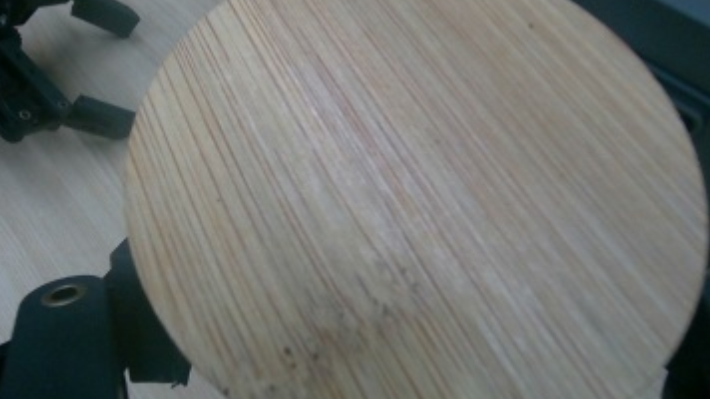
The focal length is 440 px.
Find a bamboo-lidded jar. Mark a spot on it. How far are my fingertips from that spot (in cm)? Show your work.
Where the fingertips would meet: pixel (368, 195), depth ≈ 11.2 cm
Bamboo-lidded jar: pixel (417, 190), depth ≈ 6.2 cm
Forward = object depth − fingertip depth = 6.2 − 11.2 = -5.0 cm
Right of the fingertips ≈ 0.3 cm
Down from the fingertips ≈ -0.4 cm
Total distance = √(forward² + right² + down²) = √((-5.0)² + 0.3² + (-0.4)²) = 5.0 cm
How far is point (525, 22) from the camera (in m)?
0.071
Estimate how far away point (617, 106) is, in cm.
6.5
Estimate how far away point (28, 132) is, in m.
0.215
